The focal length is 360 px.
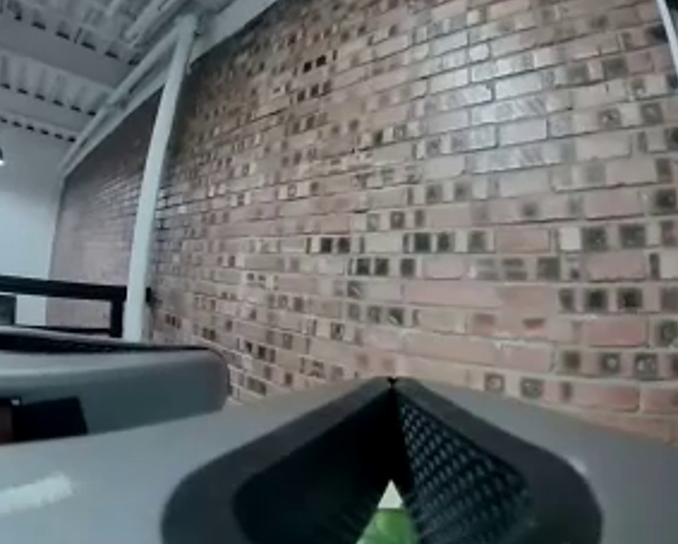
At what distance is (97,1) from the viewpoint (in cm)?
185.2

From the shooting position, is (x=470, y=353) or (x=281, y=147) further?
(x=281, y=147)

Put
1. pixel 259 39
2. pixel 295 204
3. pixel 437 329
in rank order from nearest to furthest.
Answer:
pixel 437 329
pixel 295 204
pixel 259 39

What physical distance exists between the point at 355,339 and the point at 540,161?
2.089 ft

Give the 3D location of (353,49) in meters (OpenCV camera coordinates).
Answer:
(0.030, -0.724, 1.042)

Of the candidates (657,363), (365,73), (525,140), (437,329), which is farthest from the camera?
(365,73)

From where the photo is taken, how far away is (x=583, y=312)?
598 mm

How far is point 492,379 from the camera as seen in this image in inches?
28.45

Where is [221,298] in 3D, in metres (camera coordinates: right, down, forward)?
(-0.463, 0.110, 1.450)

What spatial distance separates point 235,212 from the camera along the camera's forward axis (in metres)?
1.424

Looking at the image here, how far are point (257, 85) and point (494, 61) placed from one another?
1.058 metres

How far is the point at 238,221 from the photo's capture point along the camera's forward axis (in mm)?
1405

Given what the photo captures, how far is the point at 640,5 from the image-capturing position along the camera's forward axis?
47.0 cm

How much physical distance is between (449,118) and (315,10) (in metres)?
0.856

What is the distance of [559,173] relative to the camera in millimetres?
627

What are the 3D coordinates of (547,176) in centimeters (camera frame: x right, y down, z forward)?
(42.5, -18.5, 64.4)

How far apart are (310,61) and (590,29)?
37.64 inches

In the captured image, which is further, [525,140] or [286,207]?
[286,207]

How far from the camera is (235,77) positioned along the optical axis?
156.5 centimetres

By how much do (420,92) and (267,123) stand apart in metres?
0.698

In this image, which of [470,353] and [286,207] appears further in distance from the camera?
[286,207]

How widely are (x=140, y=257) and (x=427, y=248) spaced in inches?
62.72

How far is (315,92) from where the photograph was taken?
1156 millimetres
